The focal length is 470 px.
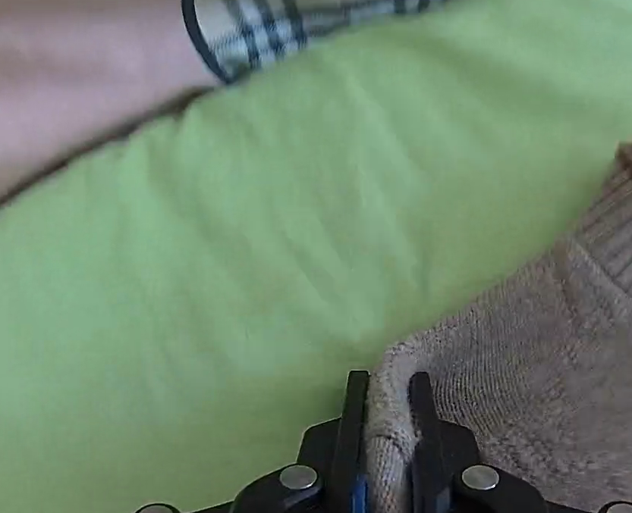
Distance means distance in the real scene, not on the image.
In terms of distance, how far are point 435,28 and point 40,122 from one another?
0.16 m

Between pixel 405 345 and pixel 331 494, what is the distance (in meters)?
0.03

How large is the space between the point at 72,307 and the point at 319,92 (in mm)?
106

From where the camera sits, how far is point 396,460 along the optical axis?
0.258 feet

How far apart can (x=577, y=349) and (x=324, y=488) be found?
0.06 meters

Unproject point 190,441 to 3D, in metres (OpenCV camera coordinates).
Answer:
(-0.029, 0.040, 0.095)

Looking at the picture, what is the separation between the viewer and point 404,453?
0.260 ft

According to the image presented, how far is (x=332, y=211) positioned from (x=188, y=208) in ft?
0.15

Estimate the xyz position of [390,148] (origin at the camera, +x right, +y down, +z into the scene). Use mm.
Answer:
(20, -31, 129)

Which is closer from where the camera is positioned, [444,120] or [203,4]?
[444,120]

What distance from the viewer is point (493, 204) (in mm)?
108

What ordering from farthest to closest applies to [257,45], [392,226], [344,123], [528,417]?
1. [257,45]
2. [344,123]
3. [392,226]
4. [528,417]

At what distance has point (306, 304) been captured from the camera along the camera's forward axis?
107 millimetres

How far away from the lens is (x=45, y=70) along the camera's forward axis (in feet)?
0.51

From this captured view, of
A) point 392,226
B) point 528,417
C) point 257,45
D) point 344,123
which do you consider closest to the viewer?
point 528,417

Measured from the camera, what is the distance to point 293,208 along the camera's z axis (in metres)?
0.13

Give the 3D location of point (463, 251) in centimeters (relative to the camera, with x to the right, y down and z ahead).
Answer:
(3.4, -0.1, 10.3)

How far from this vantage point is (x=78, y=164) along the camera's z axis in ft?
0.58

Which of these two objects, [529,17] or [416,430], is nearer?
[416,430]

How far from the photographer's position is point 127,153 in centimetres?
17.0

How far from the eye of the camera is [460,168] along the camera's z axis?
11.7cm

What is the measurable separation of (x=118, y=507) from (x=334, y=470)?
5.4 centimetres

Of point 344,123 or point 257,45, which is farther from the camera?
point 257,45
